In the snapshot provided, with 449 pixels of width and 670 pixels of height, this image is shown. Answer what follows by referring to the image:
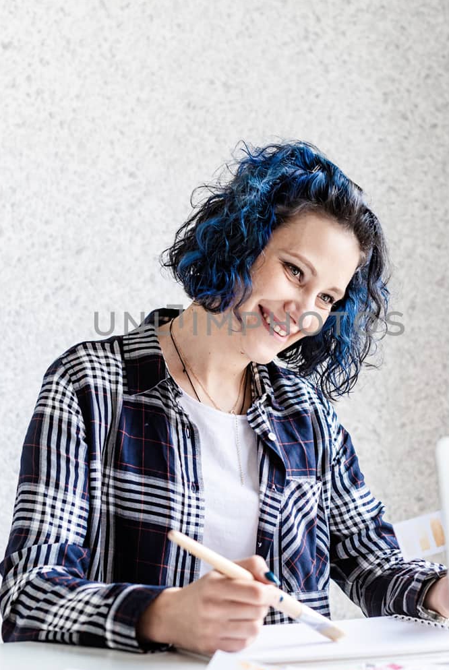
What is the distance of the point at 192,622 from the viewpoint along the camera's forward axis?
1.06 metres

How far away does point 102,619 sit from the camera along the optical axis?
1.14 m

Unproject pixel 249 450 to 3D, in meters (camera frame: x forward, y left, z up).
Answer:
(1.58, -0.04, -0.16)

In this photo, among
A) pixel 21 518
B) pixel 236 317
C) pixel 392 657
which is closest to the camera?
pixel 392 657

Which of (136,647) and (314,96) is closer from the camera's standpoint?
(136,647)

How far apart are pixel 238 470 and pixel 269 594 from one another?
0.55 metres

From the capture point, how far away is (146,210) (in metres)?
2.24

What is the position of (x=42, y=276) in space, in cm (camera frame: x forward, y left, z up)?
(214, 35, 11)

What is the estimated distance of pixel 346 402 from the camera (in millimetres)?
2423

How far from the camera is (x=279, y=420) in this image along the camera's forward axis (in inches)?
64.0

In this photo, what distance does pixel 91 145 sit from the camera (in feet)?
7.17

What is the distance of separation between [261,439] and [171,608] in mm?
513

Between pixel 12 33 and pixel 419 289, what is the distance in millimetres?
1036

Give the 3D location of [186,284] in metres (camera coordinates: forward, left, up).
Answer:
(1.67, 0.06, 0.08)

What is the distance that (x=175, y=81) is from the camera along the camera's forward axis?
2.27m

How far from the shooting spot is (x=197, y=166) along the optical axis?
2290 millimetres

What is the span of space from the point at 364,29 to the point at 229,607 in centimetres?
173

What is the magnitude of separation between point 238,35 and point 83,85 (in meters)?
0.37

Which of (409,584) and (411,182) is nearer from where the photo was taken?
(409,584)

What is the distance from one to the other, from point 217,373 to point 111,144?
0.76m

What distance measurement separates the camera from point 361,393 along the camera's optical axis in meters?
2.44

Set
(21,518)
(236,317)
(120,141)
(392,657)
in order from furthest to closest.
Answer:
1. (120,141)
2. (236,317)
3. (21,518)
4. (392,657)

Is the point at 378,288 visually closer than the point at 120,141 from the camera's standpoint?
Yes
